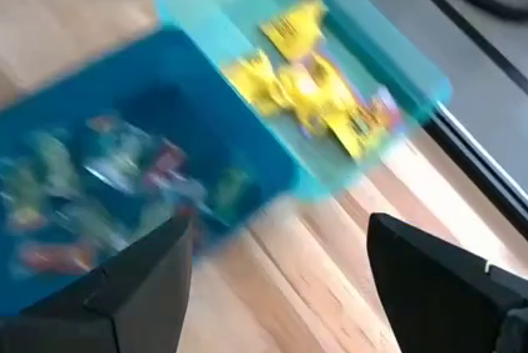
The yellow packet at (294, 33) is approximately 5 cm in width.
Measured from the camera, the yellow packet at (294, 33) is 44 cm away.
